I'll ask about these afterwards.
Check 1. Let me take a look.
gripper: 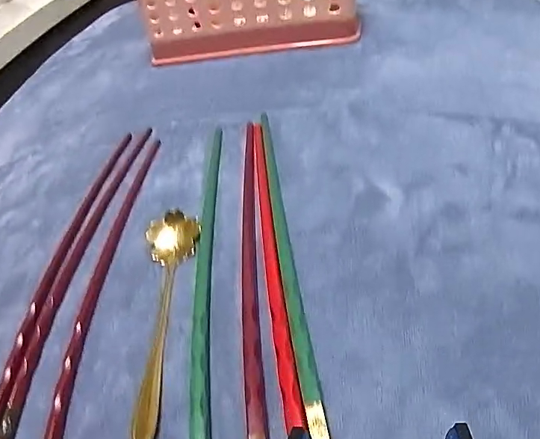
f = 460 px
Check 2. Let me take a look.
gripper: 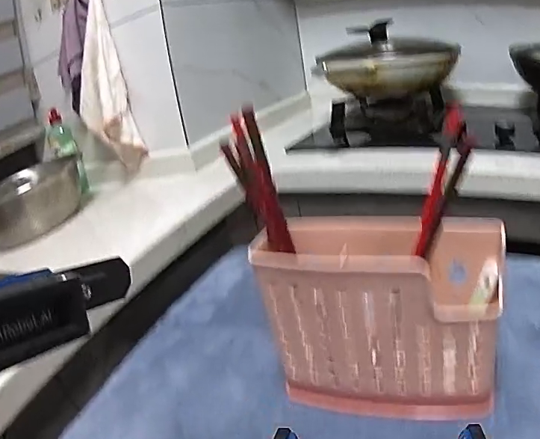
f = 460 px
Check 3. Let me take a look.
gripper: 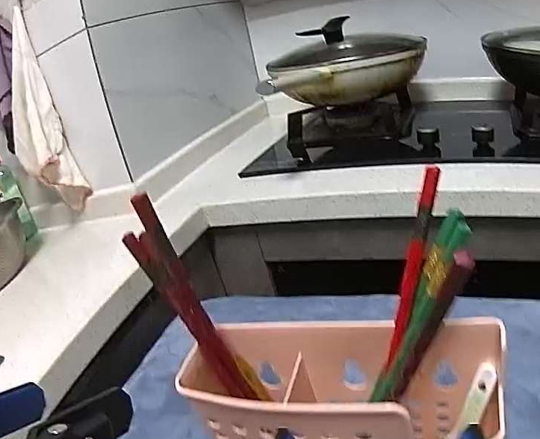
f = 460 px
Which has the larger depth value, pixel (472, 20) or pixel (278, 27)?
Pixel (278, 27)
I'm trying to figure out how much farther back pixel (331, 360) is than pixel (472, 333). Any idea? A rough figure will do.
Roughly 0.04 m
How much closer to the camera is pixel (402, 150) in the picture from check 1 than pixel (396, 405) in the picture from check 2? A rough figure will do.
0.09 m
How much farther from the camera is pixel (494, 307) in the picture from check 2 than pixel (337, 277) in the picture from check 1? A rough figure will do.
0.09 m
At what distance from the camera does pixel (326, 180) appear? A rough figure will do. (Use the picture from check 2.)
Roughly 0.81 m
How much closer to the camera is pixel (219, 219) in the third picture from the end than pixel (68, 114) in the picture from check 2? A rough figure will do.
0.81 m
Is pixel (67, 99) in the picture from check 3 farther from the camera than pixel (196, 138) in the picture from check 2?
No
